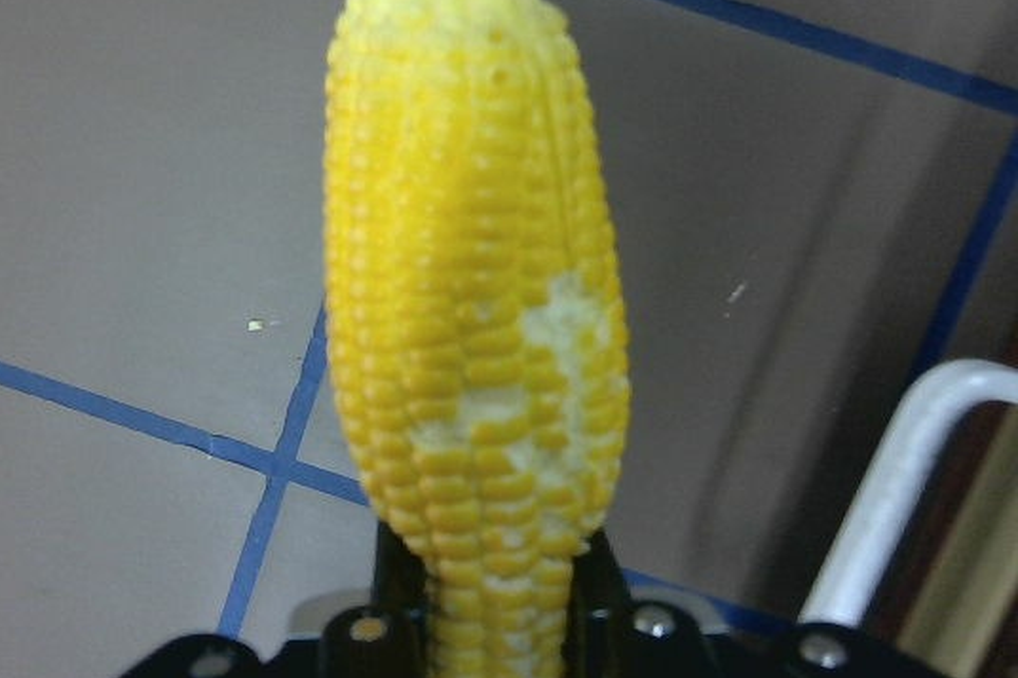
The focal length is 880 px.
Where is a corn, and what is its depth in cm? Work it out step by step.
Position in the image: (475, 289)
Opposite edges: (324, 244), (613, 232)
Span in the image = sqrt((613 - 324)^2 + (244 - 232)^2) = 289 px
Actual span ≈ 4.1 cm
Depth = focal length * actual span / span in the image = 880 * 4.1 / 289 = 12.5 cm
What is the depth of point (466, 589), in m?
0.127
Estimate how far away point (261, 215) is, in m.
0.369
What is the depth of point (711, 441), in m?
0.371
